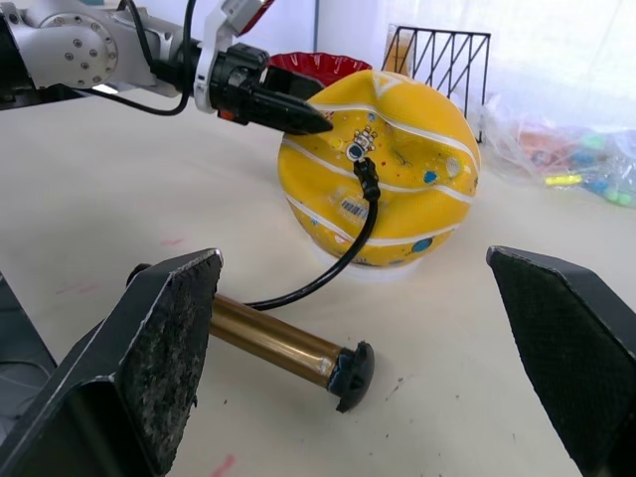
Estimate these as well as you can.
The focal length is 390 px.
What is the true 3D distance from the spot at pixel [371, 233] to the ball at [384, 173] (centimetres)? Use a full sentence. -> A string stretched from the spot at pixel [371, 233] to the ball at [384, 173] would measure 6.8cm.
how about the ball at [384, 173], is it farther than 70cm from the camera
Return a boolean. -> False
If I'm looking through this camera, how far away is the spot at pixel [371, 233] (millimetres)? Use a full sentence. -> Along the camera's viewing axis, the spot at pixel [371, 233] is 312mm out.
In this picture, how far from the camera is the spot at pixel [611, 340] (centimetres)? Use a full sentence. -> The spot at pixel [611, 340] appears at a camera distance of 6.2cm.
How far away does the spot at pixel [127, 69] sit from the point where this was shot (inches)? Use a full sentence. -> The spot at pixel [127, 69] is at a depth of 12.4in.
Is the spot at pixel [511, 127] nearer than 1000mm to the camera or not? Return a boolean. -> True
